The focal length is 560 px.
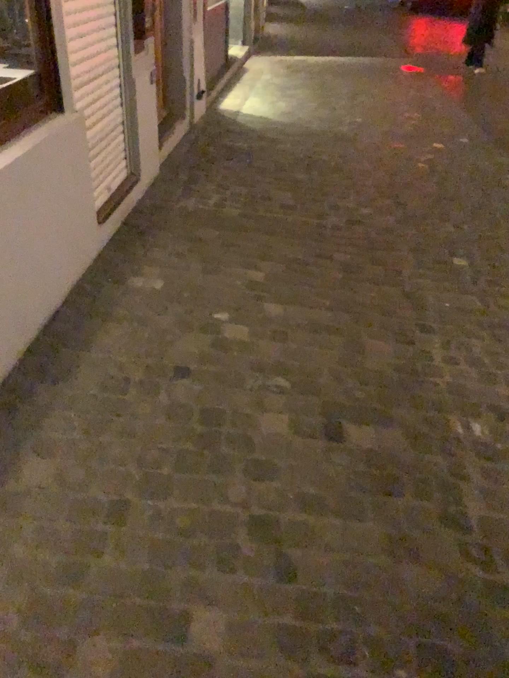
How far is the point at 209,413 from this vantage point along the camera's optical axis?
73.8 inches

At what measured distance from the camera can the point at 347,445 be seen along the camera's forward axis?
1.82m

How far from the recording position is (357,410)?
77.3 inches

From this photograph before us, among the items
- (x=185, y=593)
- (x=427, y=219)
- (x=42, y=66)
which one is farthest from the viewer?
(x=427, y=219)

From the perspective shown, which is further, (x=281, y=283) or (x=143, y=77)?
(x=143, y=77)

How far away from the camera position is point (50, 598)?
1.29 m

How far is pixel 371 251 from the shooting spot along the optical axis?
3.11 m

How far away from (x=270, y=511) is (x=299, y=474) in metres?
0.17

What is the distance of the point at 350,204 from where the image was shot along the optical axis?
145 inches

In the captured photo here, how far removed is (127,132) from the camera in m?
3.15

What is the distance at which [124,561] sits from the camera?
139 cm

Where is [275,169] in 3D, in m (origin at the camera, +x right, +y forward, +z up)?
(0.16, 4.13, 1.20)

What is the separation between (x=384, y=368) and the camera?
7.18 ft

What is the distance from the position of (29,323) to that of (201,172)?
2181 millimetres

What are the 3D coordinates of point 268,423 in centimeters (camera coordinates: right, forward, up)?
(5, 186, -31)

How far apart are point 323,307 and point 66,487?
4.62ft

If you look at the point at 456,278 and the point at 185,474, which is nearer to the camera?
the point at 185,474

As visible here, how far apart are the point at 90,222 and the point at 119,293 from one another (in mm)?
410

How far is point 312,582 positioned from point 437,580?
33cm

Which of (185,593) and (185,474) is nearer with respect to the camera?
(185,593)

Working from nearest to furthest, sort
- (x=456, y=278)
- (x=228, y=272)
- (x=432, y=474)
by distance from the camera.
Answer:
1. (x=432, y=474)
2. (x=228, y=272)
3. (x=456, y=278)

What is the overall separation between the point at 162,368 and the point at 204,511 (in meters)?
0.66

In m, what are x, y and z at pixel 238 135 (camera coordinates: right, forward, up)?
(-0.13, 4.82, 1.70)
